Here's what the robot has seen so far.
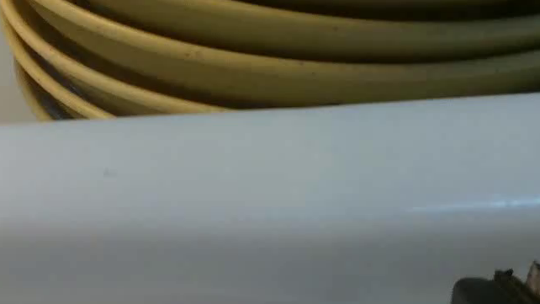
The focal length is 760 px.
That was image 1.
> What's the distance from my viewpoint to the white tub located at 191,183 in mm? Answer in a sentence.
I'd estimate 102 millimetres.
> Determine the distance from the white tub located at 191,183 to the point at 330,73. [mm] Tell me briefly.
Estimated: 60 millimetres.
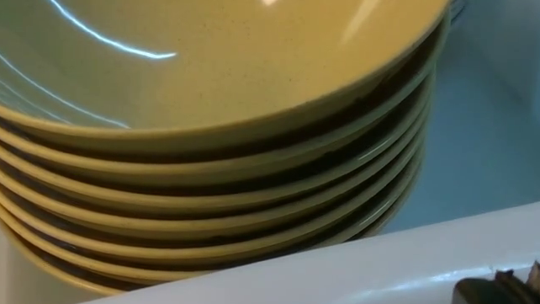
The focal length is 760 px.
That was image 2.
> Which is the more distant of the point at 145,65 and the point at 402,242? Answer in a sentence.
The point at 145,65 is the farther one.
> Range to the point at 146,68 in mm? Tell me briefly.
Maybe 401 millimetres.
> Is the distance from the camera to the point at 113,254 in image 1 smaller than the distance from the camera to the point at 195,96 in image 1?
Yes
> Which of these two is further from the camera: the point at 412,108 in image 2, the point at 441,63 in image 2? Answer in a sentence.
The point at 441,63 in image 2 is farther.
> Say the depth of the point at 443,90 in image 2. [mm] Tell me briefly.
Estimated at 517 millimetres.
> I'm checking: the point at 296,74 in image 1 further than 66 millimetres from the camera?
Yes
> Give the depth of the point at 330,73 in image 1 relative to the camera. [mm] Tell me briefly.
Depth: 153 millimetres.
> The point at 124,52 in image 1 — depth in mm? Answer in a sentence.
The depth is 169 millimetres.
